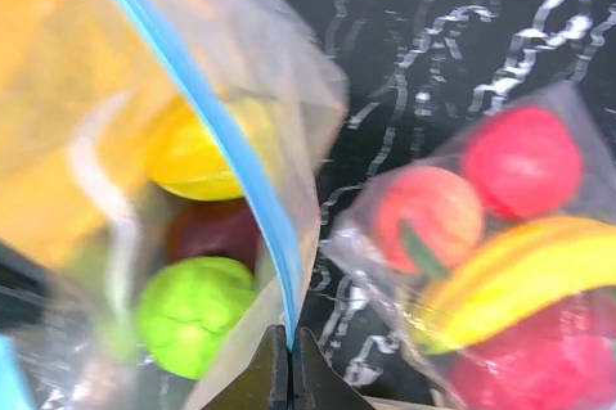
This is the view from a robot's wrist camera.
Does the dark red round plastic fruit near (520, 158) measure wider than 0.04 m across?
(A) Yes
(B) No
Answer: A
